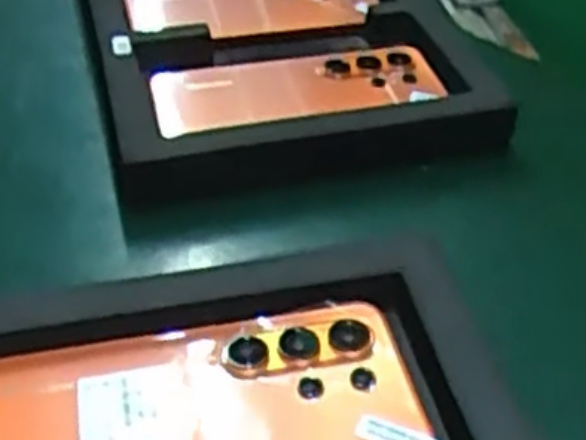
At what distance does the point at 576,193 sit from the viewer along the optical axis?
124.4 cm

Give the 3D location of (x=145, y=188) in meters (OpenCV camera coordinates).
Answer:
(-0.077, -0.017, 0.503)

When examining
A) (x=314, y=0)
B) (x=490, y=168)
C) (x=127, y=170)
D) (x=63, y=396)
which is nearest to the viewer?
(x=63, y=396)

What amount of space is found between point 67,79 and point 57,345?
269 mm

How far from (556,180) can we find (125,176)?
87.3 cm

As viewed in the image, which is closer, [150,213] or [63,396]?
[63,396]

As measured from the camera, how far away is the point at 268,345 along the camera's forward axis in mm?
374

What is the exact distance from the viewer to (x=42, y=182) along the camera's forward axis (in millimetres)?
526

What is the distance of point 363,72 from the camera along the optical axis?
57.8 cm

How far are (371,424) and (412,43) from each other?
31.0cm

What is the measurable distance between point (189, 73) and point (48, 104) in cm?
8.7

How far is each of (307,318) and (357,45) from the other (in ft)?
0.899

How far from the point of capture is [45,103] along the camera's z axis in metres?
0.577

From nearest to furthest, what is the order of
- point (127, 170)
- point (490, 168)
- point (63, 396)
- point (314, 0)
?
point (63, 396)
point (127, 170)
point (490, 168)
point (314, 0)

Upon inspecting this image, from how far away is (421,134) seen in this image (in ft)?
1.747

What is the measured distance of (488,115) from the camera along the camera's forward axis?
0.533 m

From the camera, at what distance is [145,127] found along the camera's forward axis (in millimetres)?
519

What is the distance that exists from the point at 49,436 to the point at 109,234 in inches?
6.64

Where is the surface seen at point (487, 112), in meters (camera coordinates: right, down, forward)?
(0.107, -0.060, 0.532)

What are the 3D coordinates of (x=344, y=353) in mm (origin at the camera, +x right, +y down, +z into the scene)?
(20, 51, 371)

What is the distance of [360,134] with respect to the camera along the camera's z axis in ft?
1.742

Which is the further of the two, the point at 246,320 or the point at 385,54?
the point at 385,54
